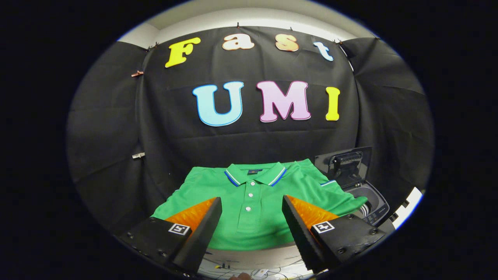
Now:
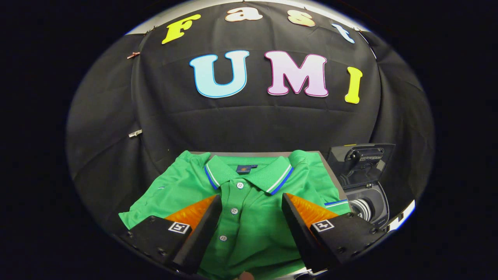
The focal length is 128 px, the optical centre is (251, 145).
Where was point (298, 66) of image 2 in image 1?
[284, 94]
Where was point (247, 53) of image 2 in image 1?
[242, 84]
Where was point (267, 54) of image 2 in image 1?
[258, 85]
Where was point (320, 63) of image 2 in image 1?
[302, 89]
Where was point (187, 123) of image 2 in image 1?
[189, 148]
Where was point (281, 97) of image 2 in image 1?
[271, 123]
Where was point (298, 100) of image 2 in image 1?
[286, 124]
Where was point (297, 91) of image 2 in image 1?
[284, 117]
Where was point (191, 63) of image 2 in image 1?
[194, 92]
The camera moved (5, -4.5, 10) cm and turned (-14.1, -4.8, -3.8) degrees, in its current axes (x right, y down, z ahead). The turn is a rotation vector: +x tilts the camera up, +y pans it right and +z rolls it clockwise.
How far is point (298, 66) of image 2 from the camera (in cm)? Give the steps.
Match in image 1: (284, 94)
Lens distortion: too large to triangulate
Depth by eye ≈ 53.9 cm
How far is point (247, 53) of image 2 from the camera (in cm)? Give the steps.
Match in image 1: (242, 84)
Lens distortion: too large to triangulate
Depth by eye ≈ 50.1 cm
